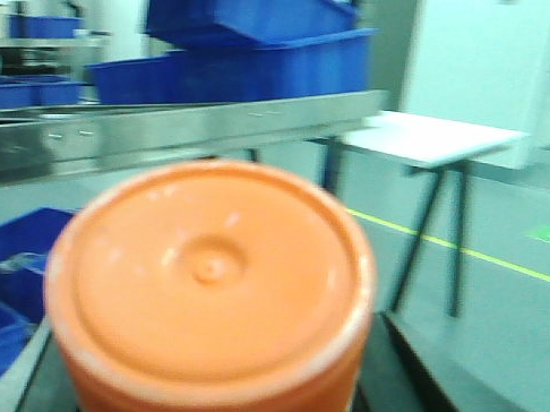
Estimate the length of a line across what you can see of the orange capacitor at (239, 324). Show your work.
Physical size ≈ 4.4 cm
Edges: (51, 324), (370, 324)
Size in pixels = 370 - 51 = 319 px
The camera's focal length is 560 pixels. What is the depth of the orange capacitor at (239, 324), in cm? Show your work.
Depth = focal length × physical size / size in pixels = 560 × 4.4 / 319 = 7.7 cm
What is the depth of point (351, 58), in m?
1.23
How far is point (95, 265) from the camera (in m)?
0.08
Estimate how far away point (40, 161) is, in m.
0.85
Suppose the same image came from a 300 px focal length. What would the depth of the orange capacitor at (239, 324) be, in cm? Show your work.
Depth = focal length × physical size / size in pixels = 300 × 4.4 / 319 = 4.1 cm
